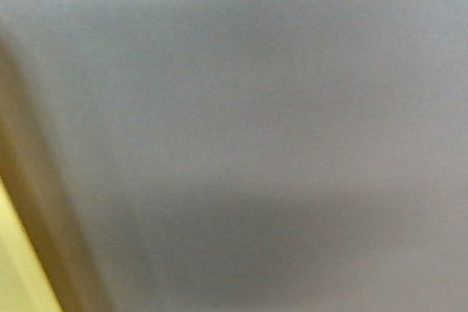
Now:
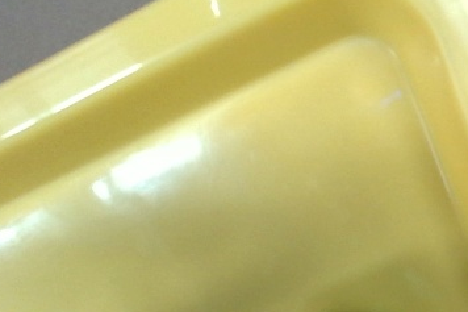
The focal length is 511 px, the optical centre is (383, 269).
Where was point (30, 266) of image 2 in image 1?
out of view
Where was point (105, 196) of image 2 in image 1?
out of view
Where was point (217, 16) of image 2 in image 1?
out of view
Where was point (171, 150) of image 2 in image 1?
out of view
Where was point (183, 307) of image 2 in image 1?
out of view
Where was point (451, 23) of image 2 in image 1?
out of view
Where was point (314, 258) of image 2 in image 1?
out of view
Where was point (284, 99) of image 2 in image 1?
out of view
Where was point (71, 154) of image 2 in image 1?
out of view
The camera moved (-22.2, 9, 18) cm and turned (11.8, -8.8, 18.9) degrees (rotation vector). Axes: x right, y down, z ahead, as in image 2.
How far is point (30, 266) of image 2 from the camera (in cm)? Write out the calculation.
Match in image 1: out of view, so can't triangulate
Estimated depth ≈ 18.3 cm
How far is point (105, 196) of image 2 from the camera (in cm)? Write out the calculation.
Match in image 1: out of view, so can't triangulate
Estimated depth ≈ 17.2 cm
